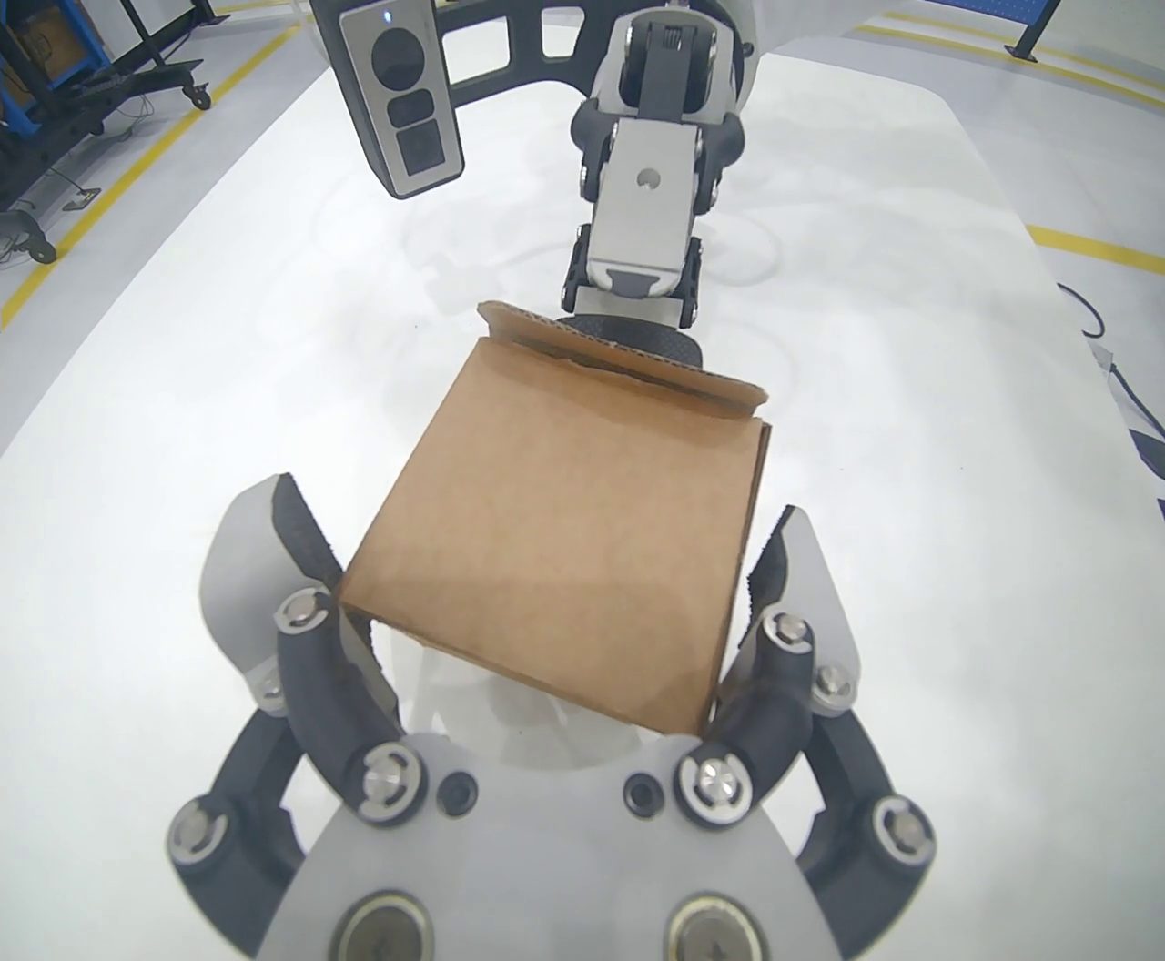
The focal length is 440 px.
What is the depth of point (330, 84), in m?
0.36
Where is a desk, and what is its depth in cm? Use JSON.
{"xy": [908, 454], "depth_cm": 20.4}
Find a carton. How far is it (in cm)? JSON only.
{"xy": [584, 472], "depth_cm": 10.5}
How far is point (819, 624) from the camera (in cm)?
8.6
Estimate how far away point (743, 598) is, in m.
0.17
